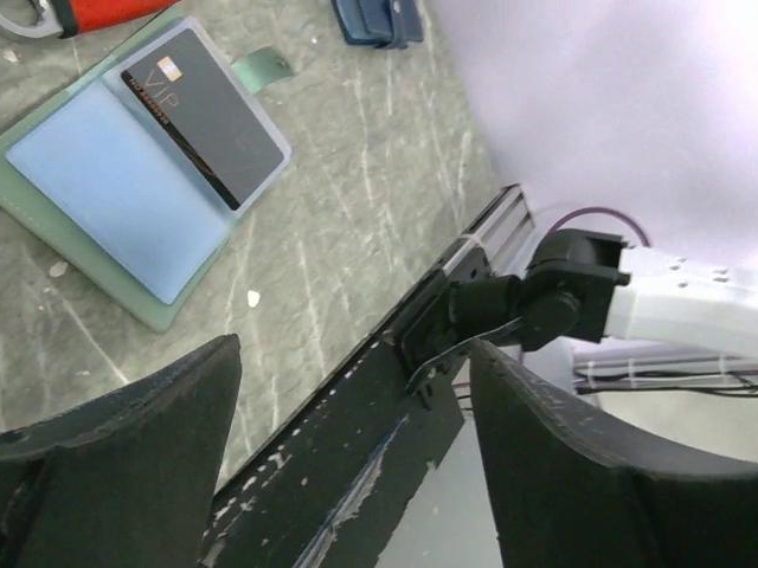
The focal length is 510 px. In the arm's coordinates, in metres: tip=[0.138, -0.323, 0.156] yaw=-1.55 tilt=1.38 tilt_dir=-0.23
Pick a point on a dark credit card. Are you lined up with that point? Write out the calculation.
Dark credit card: at (178, 82)
Spot straight below the gripper: (112, 392)
Offset right in the image: about -0.011 m, after correcting for the viewing angle (in raw pixels, the point is right of the landing spot)
Offset up in the image: about 0.155 m
Image right, in the arm's axes = (cos(yaw), sin(yaw)) = (cos(-1.55), sin(-1.55)) = (0.021, -1.000)
Image up, in the arm's axes = (-sin(yaw), cos(yaw)) = (1.000, 0.021)
Move = offset right * image right + offset up * image up = -0.011 * (0.021, -1.000) + 0.155 * (1.000, 0.021) = (0.155, 0.014) m
New position = tip + move = (0.138, -0.323) + (0.155, 0.014) = (0.293, -0.309) m
Distance to move = sqrt(0.155^2 + 0.014^2) = 0.156 m
Lined up (within 0.02 m)? 0.156 >= 0.02, so no
